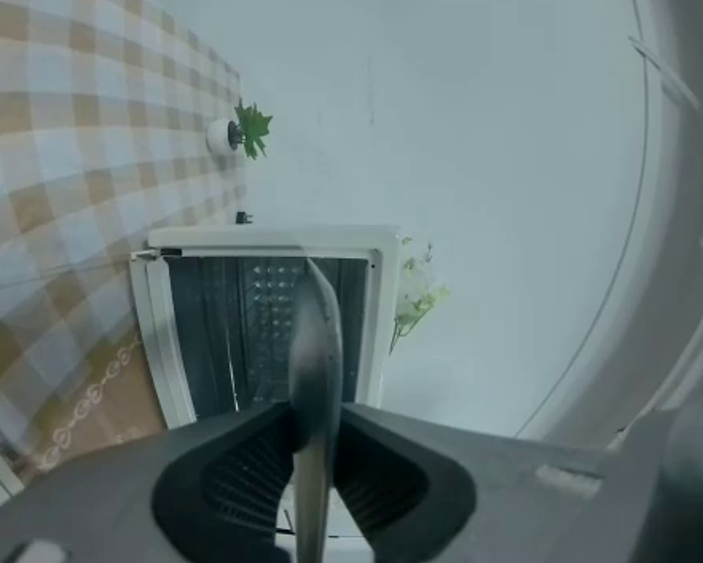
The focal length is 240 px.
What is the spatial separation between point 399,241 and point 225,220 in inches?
14.34

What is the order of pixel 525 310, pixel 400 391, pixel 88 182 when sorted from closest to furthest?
pixel 88 182 < pixel 525 310 < pixel 400 391

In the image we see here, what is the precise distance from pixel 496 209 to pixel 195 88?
718mm

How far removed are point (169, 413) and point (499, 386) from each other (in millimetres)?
1151

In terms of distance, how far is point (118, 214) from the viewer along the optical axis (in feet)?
0.532

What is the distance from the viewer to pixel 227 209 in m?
0.427

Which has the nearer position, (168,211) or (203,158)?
(168,211)

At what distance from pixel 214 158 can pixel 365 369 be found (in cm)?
41.7

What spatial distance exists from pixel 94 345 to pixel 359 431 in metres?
0.232

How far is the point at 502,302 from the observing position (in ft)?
2.433

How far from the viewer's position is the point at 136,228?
189 mm

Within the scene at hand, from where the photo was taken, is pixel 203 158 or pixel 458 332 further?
pixel 458 332

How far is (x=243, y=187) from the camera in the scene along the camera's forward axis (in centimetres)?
50.4

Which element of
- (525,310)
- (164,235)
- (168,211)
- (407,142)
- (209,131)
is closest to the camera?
(164,235)

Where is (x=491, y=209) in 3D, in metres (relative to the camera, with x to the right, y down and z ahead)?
(0.378, -0.188, 0.610)

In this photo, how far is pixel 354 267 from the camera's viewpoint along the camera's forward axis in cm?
22.8

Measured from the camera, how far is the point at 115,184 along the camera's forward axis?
15.3 centimetres

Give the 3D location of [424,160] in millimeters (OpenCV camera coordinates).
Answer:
(181, -286, 545)

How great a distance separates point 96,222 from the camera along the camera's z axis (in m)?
0.135

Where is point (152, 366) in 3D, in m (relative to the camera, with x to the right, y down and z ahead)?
(-0.206, 0.091, 0.191)

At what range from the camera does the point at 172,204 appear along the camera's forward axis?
0.253 metres

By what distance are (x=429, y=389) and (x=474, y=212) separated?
659 millimetres

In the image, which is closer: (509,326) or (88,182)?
(88,182)
